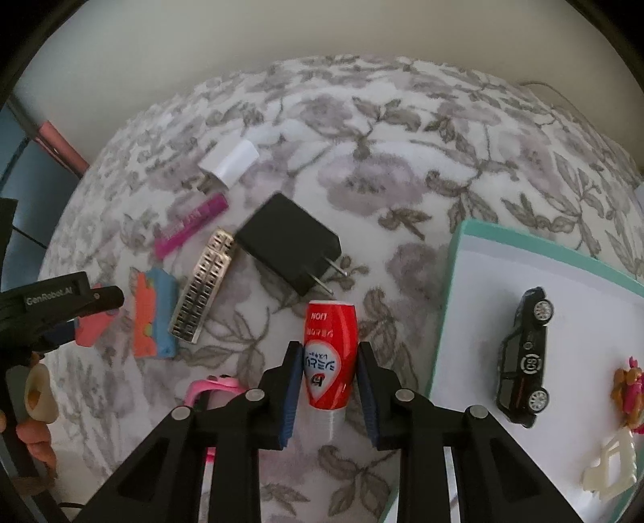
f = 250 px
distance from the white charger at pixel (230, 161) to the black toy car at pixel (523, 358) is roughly 10in
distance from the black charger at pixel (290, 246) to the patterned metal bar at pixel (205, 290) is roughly 3in
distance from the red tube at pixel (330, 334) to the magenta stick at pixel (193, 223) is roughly 6in
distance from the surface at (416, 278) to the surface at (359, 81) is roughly 10in
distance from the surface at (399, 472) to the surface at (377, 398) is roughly 3in
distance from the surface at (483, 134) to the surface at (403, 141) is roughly 3in
